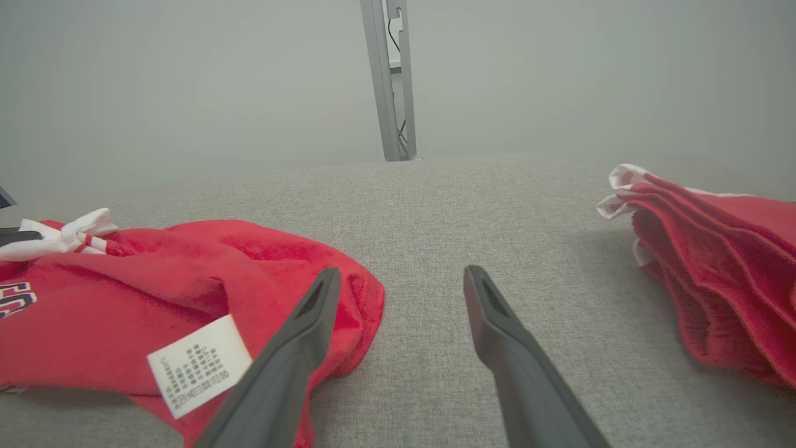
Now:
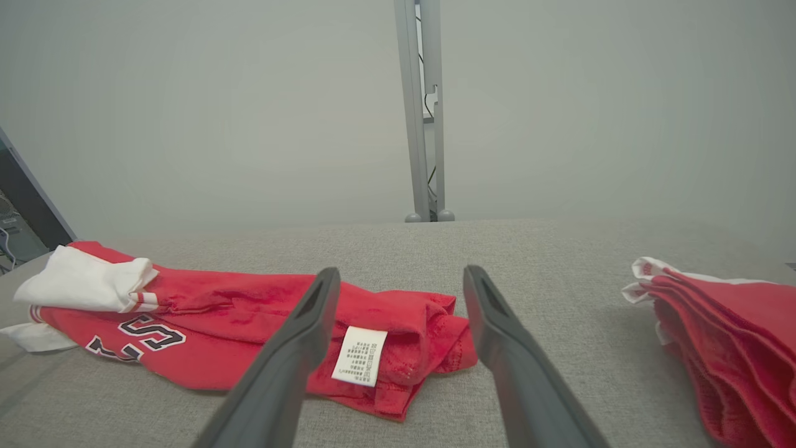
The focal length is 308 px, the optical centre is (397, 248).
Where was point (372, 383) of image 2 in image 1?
hidden
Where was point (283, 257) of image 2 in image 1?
[226, 201]
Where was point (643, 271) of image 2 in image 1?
[621, 181]
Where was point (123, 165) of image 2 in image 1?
[56, 118]
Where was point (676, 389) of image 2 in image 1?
[654, 311]
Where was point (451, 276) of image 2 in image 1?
[412, 209]
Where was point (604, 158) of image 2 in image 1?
[582, 94]
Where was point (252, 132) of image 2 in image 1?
[196, 71]
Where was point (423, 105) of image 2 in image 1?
[387, 40]
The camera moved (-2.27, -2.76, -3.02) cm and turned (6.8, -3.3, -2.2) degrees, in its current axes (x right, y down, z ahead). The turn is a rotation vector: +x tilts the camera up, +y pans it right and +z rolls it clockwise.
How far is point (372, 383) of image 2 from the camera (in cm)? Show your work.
In image 1: hidden, so can't triangulate
Estimated depth ≈ 16.1 cm
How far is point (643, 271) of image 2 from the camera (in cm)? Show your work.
In image 1: (621, 181)
Lens distortion: small
With the camera's turn undone = (621, 181) rotated by (-6.8, 3.3, 2.2) degrees = (647, 226)
Parallax in y = 226 - 271 = -45 px
Pixels from centre = 226 - 248 = -22 px
Depth = (focal length × move down - pixels from centre × move ahead) / parallax = (308 × (-2.76) - (-22) × (-3.02)) / (-45) = (-850.08 - 66.44) / (-45) = -916.52 / (-45) = 20.4 cm
